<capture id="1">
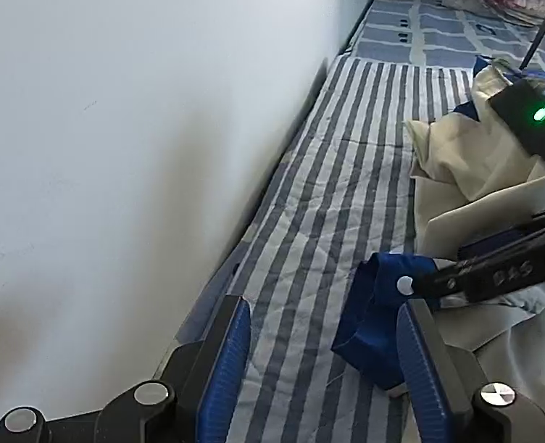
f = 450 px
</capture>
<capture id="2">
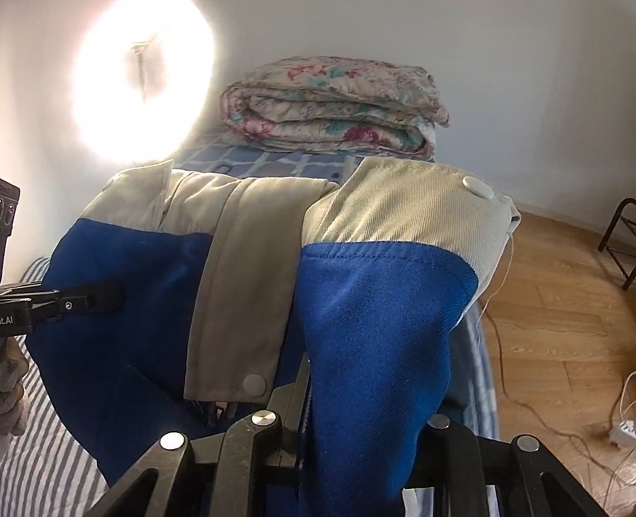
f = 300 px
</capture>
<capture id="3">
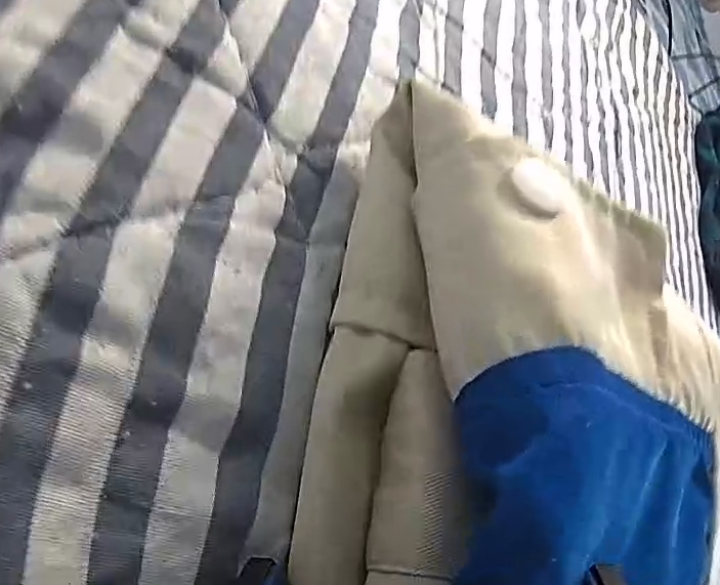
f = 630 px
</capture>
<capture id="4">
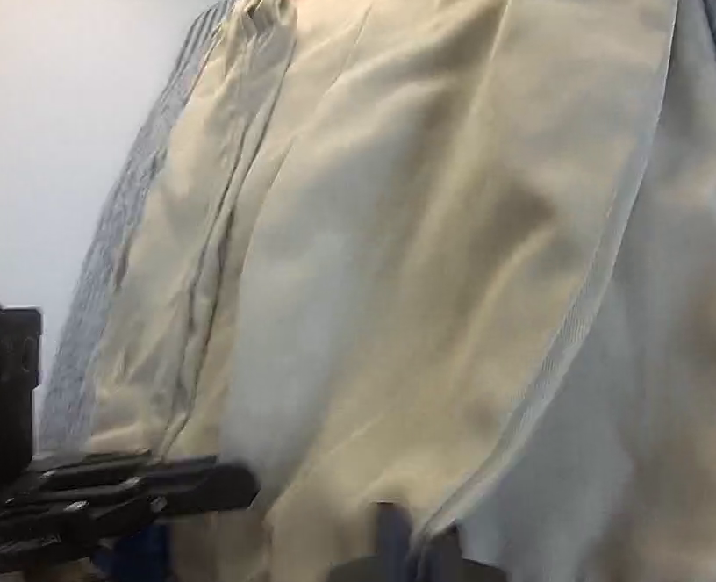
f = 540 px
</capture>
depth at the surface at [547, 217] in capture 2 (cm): 147.6
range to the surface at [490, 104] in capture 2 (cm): 123.6
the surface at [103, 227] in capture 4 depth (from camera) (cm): 61.3
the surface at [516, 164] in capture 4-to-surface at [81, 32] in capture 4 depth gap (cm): 50.4
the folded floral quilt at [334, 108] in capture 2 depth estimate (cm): 90.7
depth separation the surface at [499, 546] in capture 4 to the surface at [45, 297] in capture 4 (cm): 46.7
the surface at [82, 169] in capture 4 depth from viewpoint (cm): 64.7
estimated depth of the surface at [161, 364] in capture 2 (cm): 15.1
